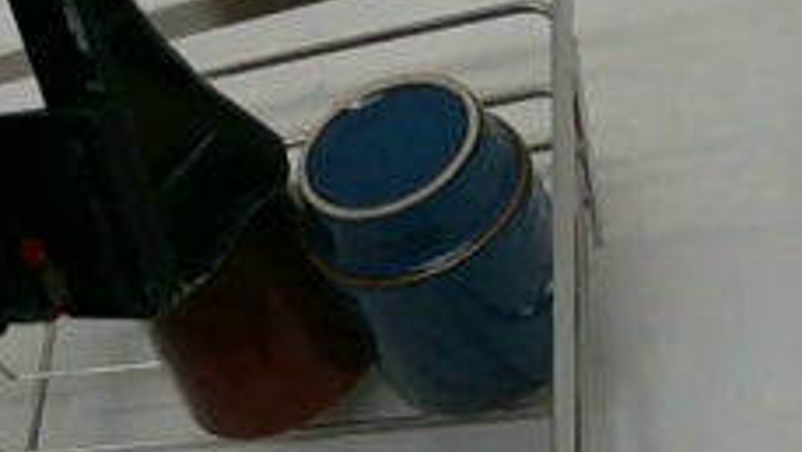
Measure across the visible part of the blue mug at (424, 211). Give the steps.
Real size ≈ 9.3 cm
Edges: (367, 95), (517, 396)
Size in pixels = √((517 - 367)² + (396 - 95)²) = 336 px
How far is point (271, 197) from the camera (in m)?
0.378
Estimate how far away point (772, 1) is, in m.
0.440
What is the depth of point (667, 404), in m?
0.406
